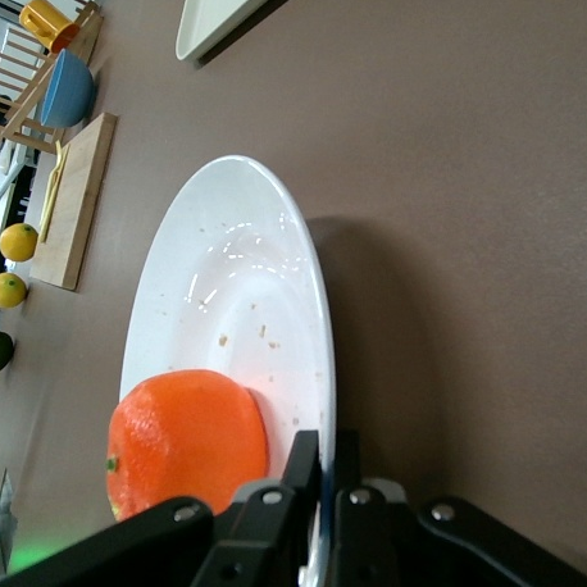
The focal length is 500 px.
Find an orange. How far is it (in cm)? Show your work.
Position in the image: (187, 433)
Edge pixels: (108, 448), (265, 437)
Size in the image = sqrt((265 - 108)^2 + (448 - 437)^2) = 157 px
True size ≈ 6.4 cm
Depth = focal length * true size / size in the image = 500 * 6.4 / 157 = 20.4 cm
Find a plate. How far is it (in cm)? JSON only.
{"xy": [230, 297], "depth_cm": 26.7}
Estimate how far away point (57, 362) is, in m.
0.63
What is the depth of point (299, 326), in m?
0.22
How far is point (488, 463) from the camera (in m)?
0.15
